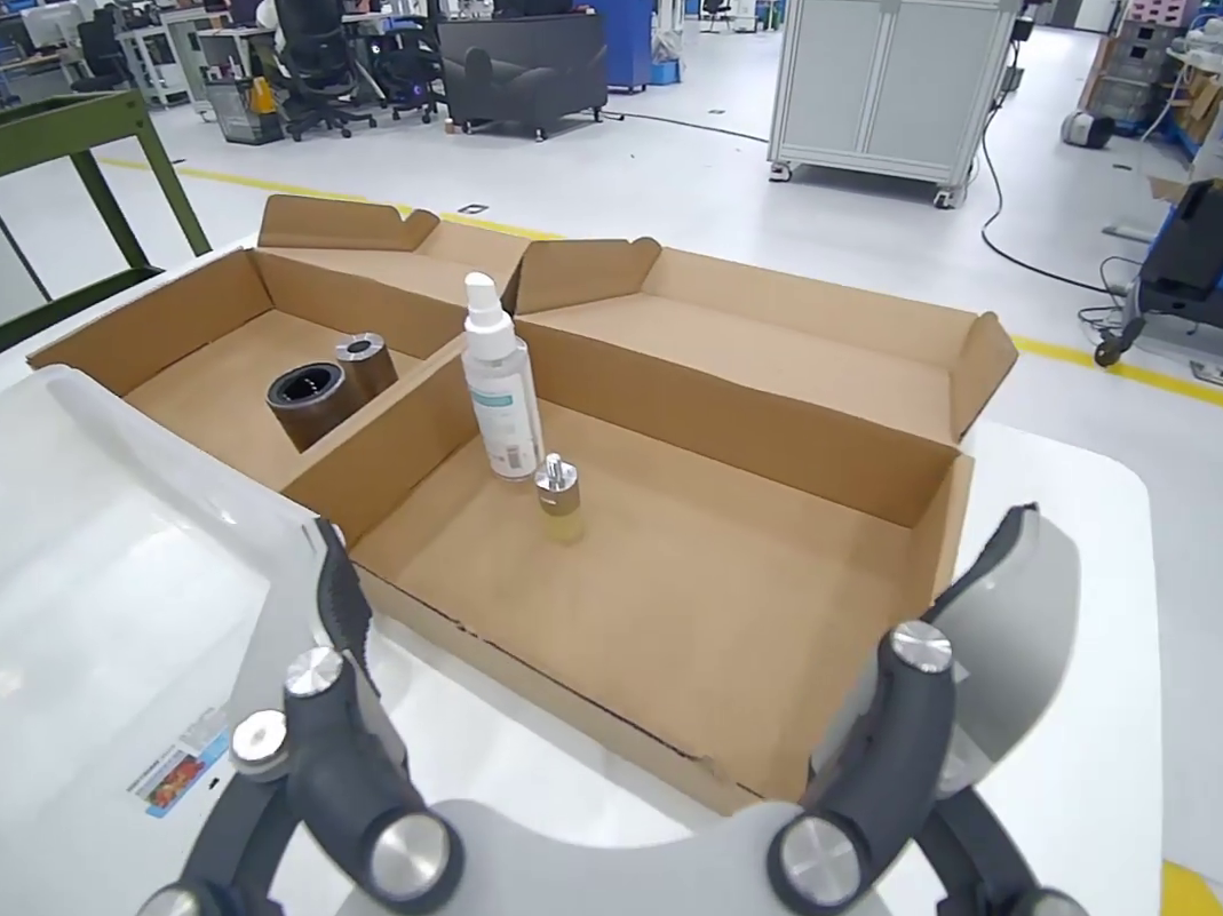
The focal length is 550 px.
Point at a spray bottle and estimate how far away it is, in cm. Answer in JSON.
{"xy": [498, 381], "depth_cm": 32.4}
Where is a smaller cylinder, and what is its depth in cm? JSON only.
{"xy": [365, 357], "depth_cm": 36.9}
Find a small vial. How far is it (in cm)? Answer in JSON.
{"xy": [558, 502], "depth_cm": 32.7}
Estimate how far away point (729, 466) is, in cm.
38.7
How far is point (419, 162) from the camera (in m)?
3.111
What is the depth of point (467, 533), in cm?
35.1
